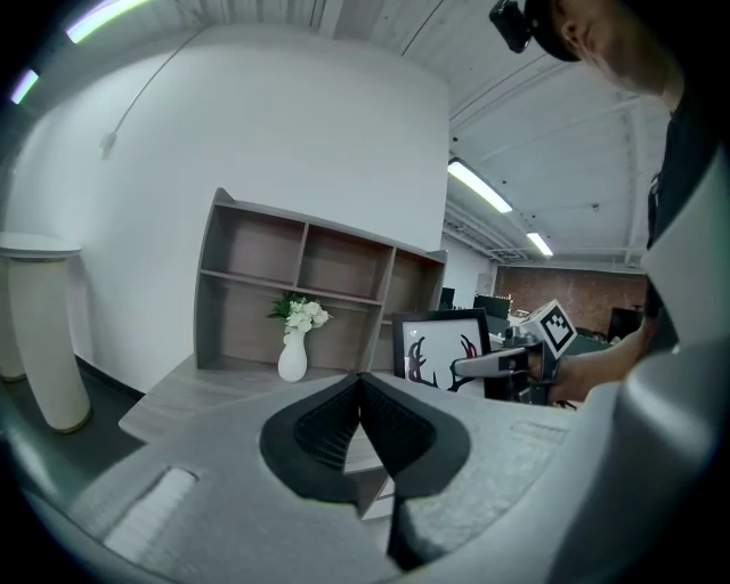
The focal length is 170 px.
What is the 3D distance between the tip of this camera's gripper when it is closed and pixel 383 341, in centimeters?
70.2

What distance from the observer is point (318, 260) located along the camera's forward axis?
65.2 centimetres

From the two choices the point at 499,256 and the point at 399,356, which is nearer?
the point at 399,356

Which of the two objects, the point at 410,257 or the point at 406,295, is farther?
the point at 406,295

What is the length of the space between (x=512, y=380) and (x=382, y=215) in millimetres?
721

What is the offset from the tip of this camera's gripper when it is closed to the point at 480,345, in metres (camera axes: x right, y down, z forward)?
(0.170, 0.031, 0.114)

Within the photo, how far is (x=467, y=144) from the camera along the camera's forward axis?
4.718 feet

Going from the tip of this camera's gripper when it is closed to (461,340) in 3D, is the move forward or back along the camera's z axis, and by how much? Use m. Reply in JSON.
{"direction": "forward", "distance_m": 0.119}

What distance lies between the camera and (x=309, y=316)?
49.8cm

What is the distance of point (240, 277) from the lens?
0.46 m

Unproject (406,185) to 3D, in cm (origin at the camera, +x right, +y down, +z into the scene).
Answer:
(21.2, -50.6, 74.9)

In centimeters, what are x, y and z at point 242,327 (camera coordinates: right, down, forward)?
(-46.4, 14.9, 57.7)

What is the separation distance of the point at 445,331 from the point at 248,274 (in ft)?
2.12

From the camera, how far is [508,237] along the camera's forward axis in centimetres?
329.1

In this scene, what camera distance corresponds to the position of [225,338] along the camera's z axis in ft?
1.82

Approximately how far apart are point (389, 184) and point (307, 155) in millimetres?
381

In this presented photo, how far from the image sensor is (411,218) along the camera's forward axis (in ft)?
2.54

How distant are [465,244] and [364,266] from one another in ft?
14.84

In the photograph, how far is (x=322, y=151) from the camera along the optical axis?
1.984ft

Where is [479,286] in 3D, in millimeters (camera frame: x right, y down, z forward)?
(3359, -74, 4411)

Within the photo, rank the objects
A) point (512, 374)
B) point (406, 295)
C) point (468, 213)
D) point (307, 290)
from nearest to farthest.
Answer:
point (512, 374) < point (307, 290) < point (406, 295) < point (468, 213)

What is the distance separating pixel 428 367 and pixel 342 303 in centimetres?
50.2

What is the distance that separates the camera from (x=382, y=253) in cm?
67.6

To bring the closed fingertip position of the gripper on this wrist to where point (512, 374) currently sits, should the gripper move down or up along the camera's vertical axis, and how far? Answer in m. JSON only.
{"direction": "down", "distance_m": 0.066}

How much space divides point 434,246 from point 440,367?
0.74 m

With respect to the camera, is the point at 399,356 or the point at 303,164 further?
the point at 303,164

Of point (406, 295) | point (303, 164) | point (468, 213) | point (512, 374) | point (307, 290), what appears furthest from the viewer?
point (468, 213)
